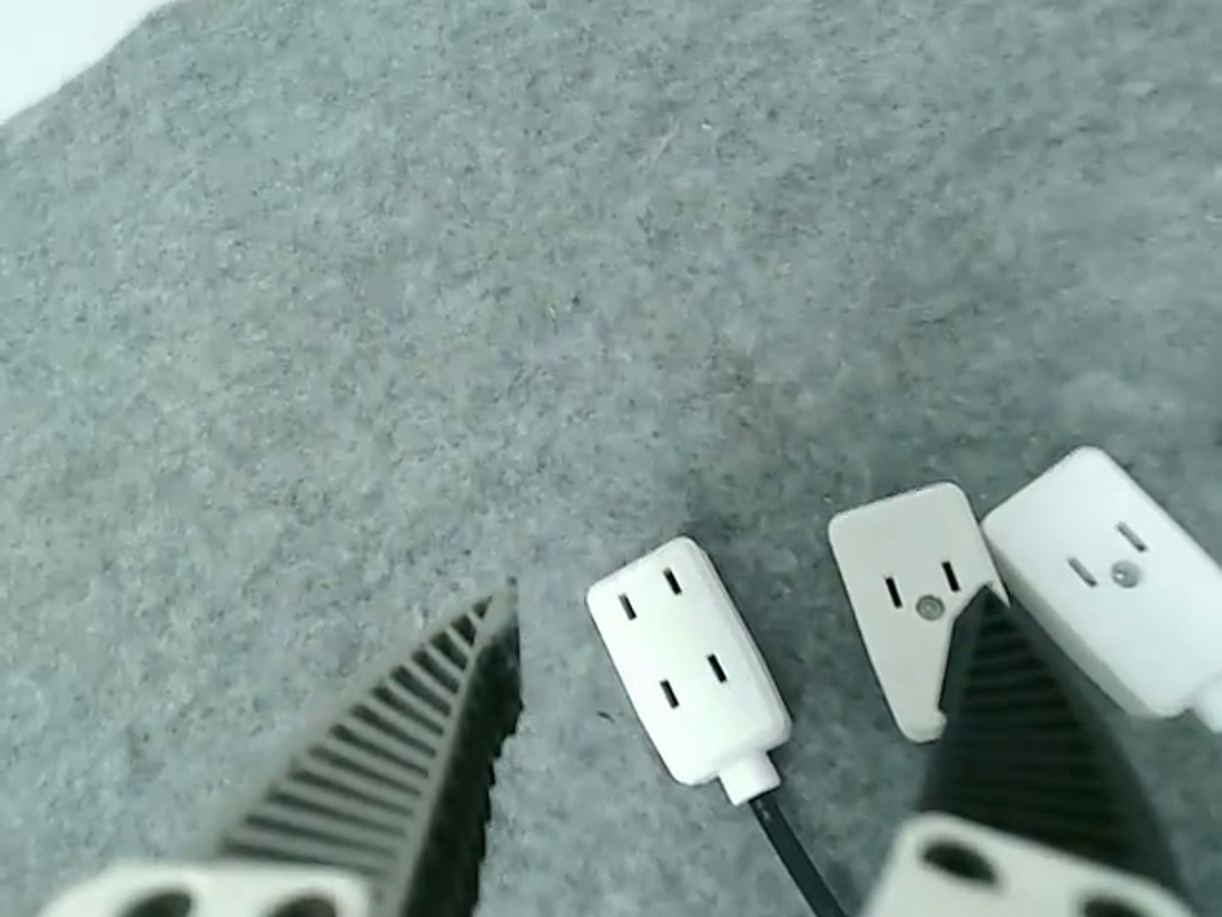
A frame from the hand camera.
What does the two-outlet socket measure lengthwise?
A: 8.0 cm
B: 11.7 cm
C: 5.4 cm
Answer: C: 5.4 cm
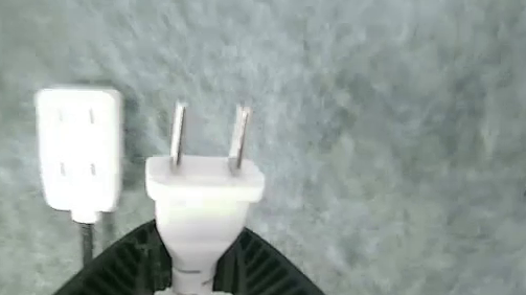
What does the white outlet socket measure lengthwise?
A: 5.8 cm
B: 8.8 cm
C: 3.9 cm
Answer: A: 5.8 cm
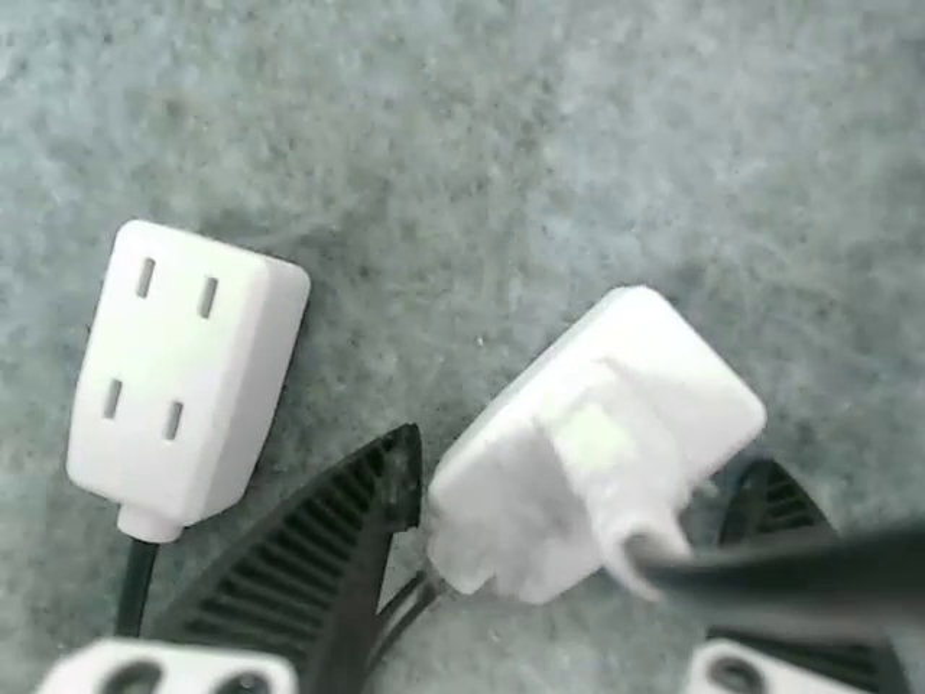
What does the white socket block measure lengthwise?
A: 2.1 cm
B: 9.4 cm
C: 3.5 cm
D: 5.7 cm
Answer: D: 5.7 cm
